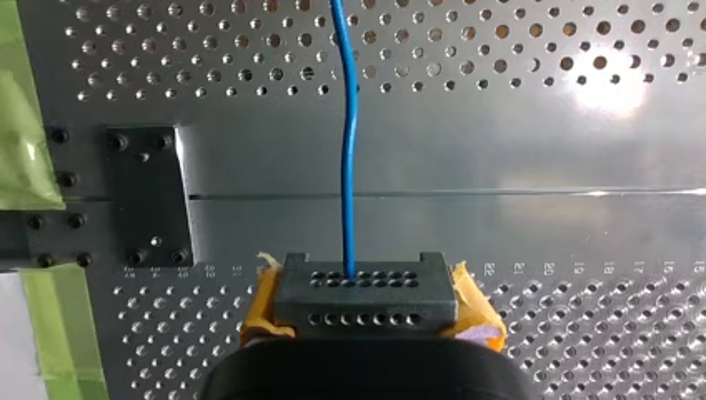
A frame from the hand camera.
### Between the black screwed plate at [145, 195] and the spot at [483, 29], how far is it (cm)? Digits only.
24.7

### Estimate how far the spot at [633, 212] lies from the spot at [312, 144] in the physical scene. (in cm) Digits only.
21.7

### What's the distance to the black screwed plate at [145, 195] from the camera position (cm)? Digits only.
34.6

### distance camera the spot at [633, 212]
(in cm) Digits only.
33.3

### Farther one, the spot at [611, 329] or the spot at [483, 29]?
spot at [611, 329]

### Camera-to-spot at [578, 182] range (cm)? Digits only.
33.0

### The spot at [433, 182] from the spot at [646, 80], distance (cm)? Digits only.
14.4

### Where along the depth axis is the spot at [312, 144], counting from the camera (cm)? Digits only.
33.3

